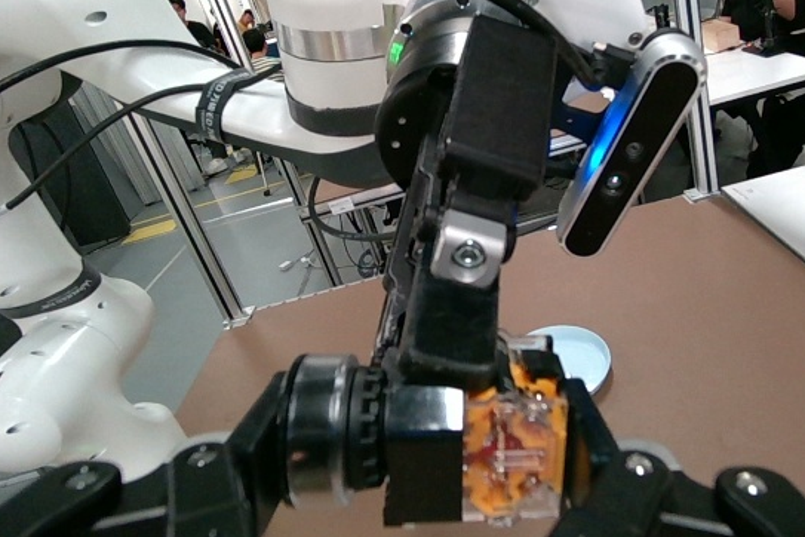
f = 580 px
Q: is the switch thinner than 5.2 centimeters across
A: Yes.
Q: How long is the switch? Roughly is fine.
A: 4 centimeters.
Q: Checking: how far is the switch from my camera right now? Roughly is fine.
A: 13 centimeters.
